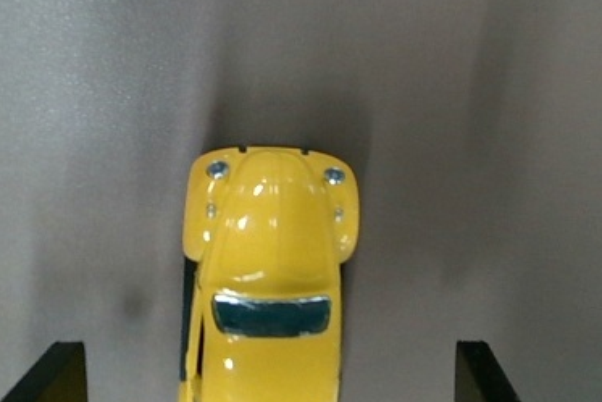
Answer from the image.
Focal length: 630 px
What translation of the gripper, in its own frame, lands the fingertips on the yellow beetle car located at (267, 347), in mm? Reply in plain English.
Your fingertips get to the yellow beetle car located at (267, 347) if you move the hand 1mm to the left, 5mm up and 8mm back.
